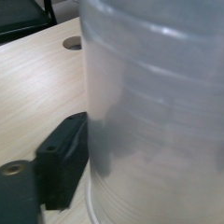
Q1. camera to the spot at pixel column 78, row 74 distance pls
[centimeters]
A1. The depth is 31 cm.

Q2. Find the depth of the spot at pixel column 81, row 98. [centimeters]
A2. The camera is 28 cm from the spot at pixel column 81, row 98.

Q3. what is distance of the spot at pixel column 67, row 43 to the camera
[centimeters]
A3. The camera is 38 cm from the spot at pixel column 67, row 43.

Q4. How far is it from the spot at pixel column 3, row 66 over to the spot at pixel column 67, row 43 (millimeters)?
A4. The distance is about 112 mm.

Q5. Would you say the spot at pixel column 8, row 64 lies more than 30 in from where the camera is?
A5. no

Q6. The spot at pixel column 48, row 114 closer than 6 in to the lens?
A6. no

